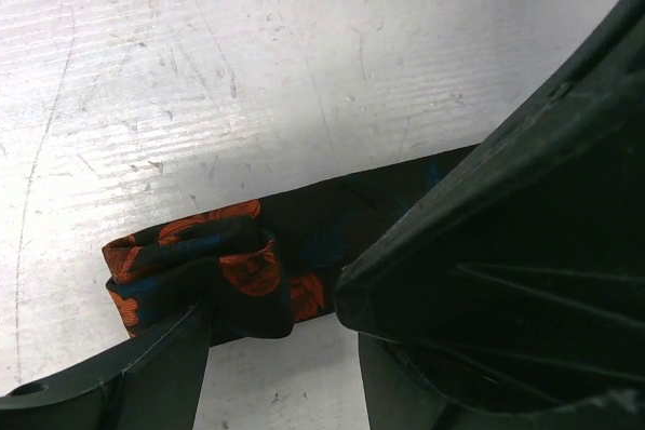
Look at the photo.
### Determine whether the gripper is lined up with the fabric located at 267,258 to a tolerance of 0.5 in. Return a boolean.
false

